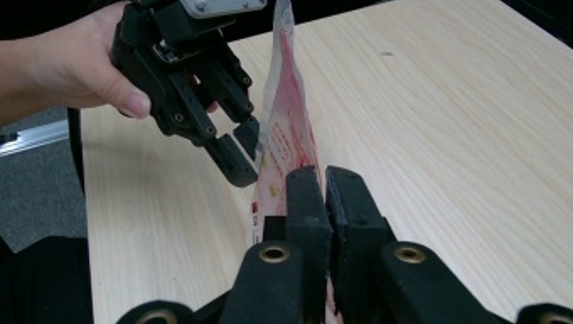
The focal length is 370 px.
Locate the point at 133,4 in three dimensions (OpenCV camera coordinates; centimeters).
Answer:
(-9.5, -9.8, 23.0)

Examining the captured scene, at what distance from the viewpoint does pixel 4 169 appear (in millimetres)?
1170

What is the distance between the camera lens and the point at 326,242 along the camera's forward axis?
0.08 metres

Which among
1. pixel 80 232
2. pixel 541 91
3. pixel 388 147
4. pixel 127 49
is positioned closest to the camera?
pixel 127 49

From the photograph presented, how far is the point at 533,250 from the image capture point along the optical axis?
301 millimetres

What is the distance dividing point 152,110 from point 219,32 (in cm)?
7.7

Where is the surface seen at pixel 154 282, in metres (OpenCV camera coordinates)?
(-0.109, 0.100, 0.300)

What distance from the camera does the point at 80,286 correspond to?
0.37m

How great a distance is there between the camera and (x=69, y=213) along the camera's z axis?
1063mm

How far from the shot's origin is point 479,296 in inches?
11.03

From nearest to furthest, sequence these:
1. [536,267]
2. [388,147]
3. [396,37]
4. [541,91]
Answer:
[536,267] < [388,147] < [541,91] < [396,37]

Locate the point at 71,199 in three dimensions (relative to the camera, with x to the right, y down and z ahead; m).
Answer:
(-0.642, 0.114, 1.091)

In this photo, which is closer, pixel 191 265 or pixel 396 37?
pixel 191 265

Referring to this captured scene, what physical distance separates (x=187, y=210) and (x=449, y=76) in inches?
13.25

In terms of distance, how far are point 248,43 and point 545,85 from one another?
1.204 ft

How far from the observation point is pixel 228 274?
0.30m

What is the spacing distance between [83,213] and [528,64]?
1.11 m

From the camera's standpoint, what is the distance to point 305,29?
51.5 cm

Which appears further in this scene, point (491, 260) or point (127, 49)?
point (491, 260)

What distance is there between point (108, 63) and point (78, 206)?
0.98m

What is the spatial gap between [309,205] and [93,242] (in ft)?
1.00

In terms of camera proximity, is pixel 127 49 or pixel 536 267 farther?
pixel 536 267

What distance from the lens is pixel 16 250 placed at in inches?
39.42
